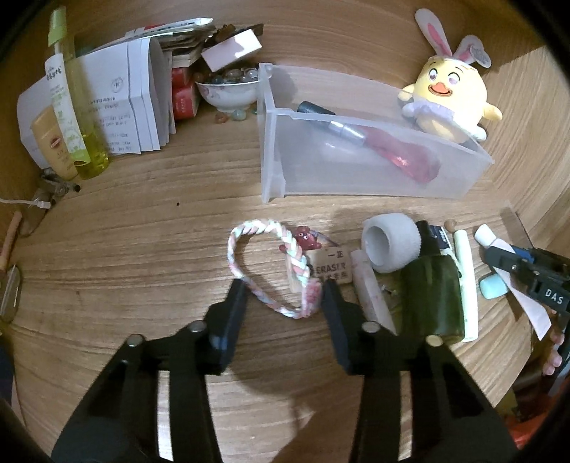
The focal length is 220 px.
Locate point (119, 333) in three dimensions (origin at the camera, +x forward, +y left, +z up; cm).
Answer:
(9.9, 10.6, -6.6)

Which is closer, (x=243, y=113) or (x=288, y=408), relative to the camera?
(x=288, y=408)

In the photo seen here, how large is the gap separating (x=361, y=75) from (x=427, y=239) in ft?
1.15

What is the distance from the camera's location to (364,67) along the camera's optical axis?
0.30 m

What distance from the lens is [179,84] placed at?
7.64 inches

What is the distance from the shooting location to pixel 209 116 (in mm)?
261

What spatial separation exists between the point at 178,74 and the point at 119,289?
0.755ft

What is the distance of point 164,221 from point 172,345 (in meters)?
0.12

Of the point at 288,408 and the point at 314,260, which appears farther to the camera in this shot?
the point at 314,260

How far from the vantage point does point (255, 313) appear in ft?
0.40

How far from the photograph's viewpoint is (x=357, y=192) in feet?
0.61

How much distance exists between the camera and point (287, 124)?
118 mm

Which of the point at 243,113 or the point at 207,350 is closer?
the point at 207,350

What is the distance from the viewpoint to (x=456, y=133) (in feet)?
0.66

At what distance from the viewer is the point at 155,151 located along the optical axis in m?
0.21

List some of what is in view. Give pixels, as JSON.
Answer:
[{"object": "bracelet", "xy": [265, 267]}]

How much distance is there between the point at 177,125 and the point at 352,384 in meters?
0.33

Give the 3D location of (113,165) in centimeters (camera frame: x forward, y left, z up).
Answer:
(19.0, 19.9, 7.6)
